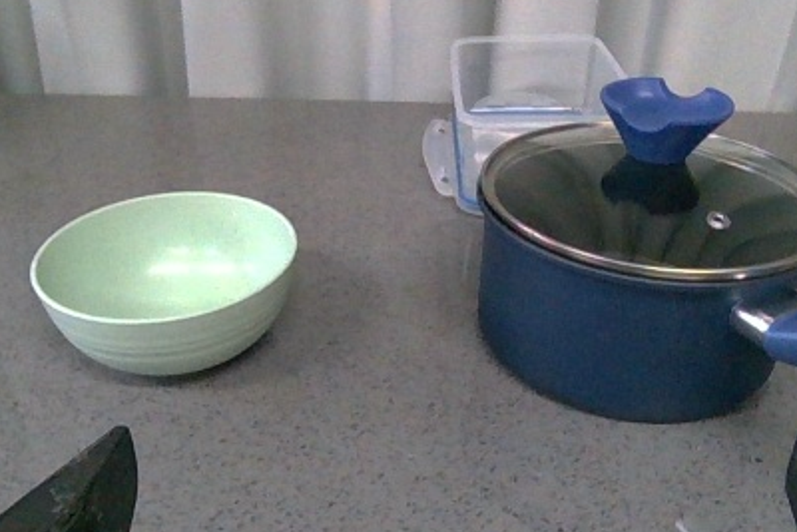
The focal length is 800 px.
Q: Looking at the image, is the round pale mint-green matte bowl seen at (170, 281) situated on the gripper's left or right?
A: left
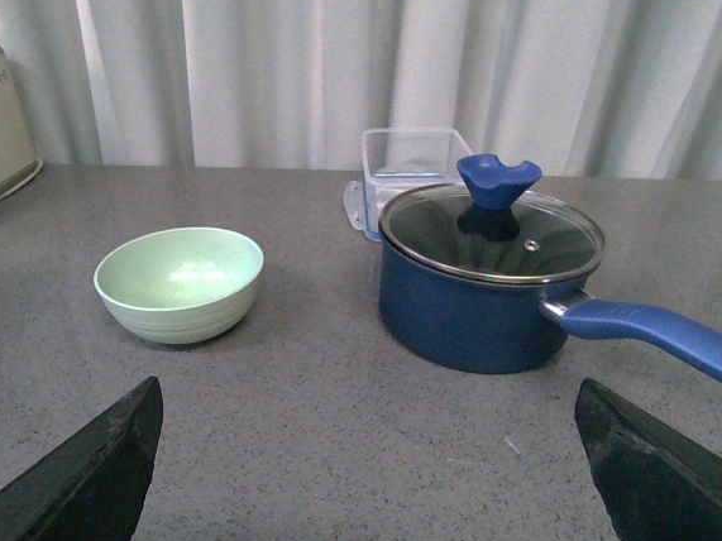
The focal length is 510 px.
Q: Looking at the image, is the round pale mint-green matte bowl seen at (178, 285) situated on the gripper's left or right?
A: left
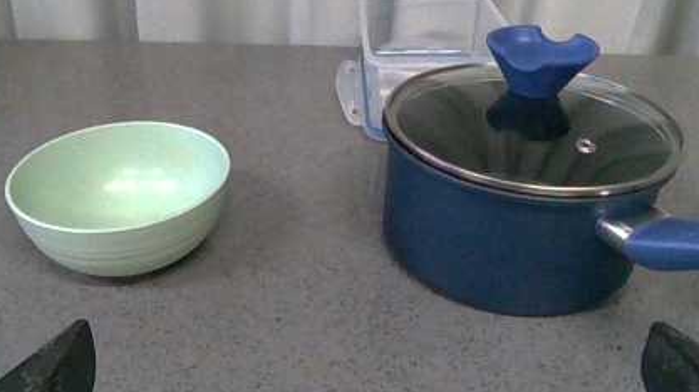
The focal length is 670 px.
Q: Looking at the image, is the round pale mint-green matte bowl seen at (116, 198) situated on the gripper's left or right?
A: left
